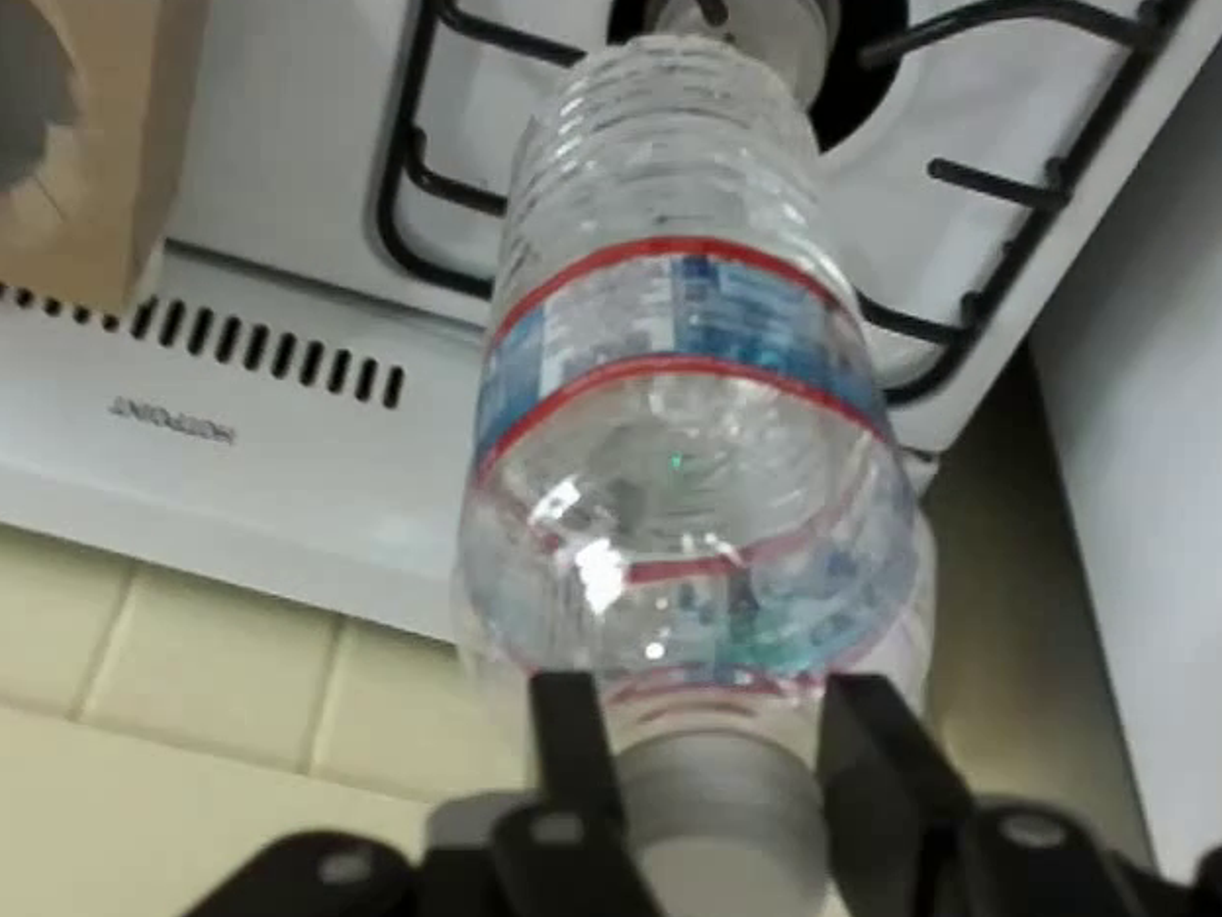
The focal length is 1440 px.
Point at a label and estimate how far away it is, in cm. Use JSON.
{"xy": [662, 304], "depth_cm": 19.9}
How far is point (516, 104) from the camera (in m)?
0.52
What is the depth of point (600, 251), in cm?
21.6
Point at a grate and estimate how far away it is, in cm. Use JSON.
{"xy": [253, 347], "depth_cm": 55.1}
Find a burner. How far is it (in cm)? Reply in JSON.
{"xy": [811, 14], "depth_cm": 44.9}
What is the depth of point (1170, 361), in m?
0.55
